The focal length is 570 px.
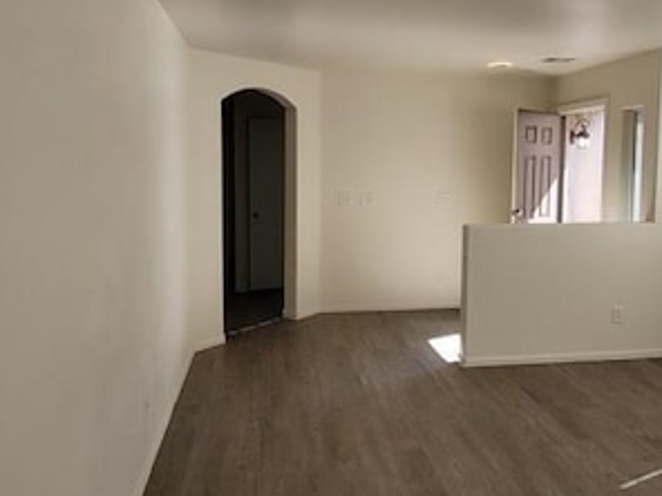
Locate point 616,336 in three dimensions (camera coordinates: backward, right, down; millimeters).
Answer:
(-4590, 2307, 687)

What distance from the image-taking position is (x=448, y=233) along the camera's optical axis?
604 centimetres

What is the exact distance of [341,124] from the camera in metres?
5.61

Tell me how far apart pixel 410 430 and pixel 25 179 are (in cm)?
264

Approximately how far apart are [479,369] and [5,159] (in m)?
3.80

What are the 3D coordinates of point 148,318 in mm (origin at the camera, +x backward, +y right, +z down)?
(-2873, -897, 333)

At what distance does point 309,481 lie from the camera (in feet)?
9.32

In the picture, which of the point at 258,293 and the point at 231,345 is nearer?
the point at 231,345

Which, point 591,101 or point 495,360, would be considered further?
point 591,101

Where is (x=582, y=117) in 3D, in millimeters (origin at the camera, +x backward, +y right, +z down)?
(-5670, 2590, -1364)

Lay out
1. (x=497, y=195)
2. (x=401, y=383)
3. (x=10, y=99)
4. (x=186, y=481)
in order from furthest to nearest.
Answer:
(x=497, y=195)
(x=401, y=383)
(x=186, y=481)
(x=10, y=99)

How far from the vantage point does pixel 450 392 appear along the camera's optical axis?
3.94 meters

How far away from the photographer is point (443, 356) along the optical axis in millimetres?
4653

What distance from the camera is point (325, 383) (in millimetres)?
4101

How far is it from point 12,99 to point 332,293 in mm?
4747

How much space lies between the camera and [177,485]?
282 centimetres

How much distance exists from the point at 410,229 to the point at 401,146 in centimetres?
87

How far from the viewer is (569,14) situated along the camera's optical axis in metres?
3.22

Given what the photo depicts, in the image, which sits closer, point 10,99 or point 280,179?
point 10,99

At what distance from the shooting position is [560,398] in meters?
3.83

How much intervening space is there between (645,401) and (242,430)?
8.59 ft

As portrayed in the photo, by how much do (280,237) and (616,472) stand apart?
4613 mm

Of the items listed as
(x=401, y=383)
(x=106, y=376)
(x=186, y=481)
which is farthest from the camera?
(x=401, y=383)
